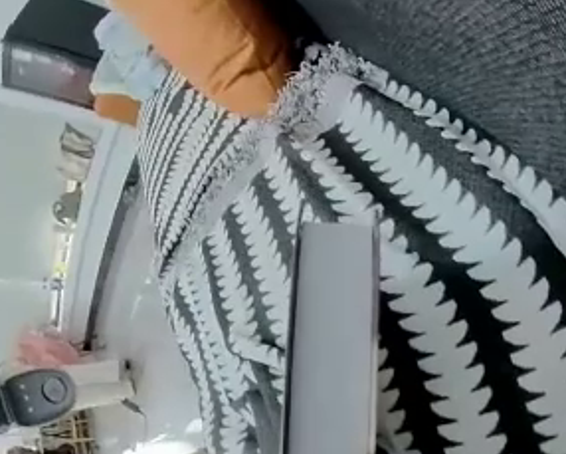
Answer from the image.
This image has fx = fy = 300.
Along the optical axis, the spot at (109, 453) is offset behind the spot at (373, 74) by 196.9 centimeters.
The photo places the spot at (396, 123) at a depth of 25.4 centimeters.
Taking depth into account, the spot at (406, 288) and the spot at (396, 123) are 14.3 centimeters apart.
